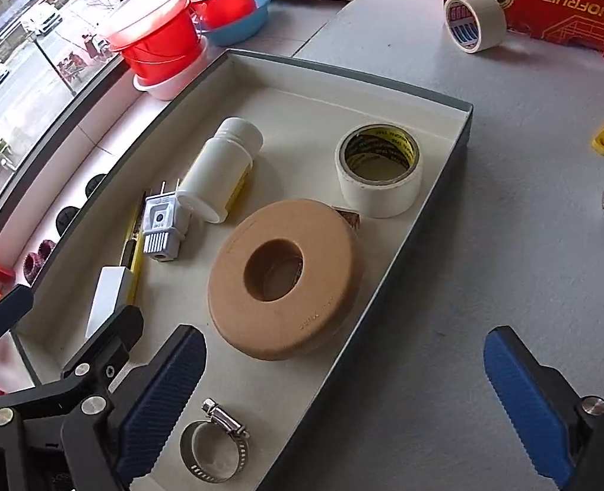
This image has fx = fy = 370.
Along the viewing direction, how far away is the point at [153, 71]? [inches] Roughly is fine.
around 45 inches
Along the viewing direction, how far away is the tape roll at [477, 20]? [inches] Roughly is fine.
around 9 inches
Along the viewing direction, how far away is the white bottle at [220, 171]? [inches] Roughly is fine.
around 8 inches
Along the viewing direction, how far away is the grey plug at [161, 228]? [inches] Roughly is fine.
around 9 inches
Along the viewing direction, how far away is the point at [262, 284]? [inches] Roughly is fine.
around 8 inches
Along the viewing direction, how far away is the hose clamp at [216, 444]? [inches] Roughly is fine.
around 7 inches
